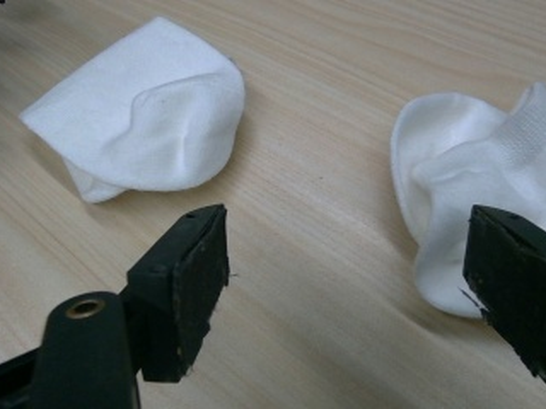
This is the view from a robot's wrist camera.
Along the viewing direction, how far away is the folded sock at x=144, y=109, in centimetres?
14.4
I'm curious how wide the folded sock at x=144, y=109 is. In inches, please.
3.3
